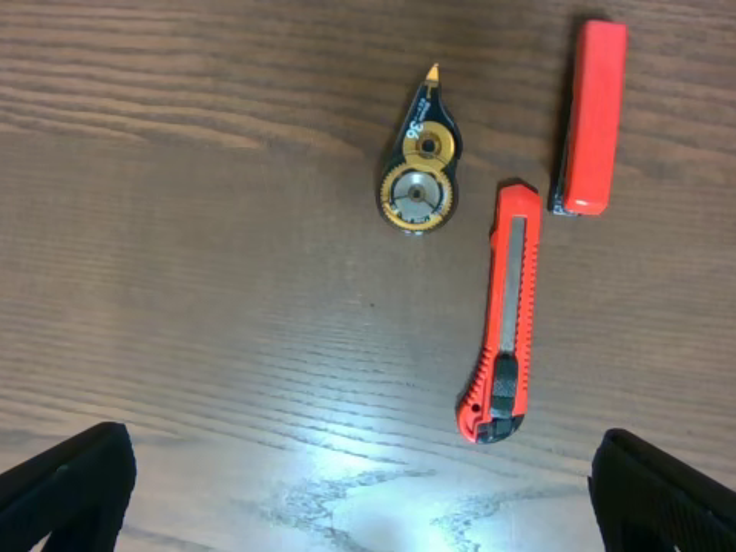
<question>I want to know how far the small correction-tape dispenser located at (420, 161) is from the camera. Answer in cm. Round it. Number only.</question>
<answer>28</answer>
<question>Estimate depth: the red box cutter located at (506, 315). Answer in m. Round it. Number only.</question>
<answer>0.28</answer>
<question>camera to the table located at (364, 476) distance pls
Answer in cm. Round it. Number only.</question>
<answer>30</answer>
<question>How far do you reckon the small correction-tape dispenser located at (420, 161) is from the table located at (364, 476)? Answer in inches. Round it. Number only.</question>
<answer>7</answer>
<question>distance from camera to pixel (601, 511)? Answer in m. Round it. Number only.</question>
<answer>0.09</answer>
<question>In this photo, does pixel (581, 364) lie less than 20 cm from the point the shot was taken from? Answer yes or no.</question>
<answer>No.</answer>
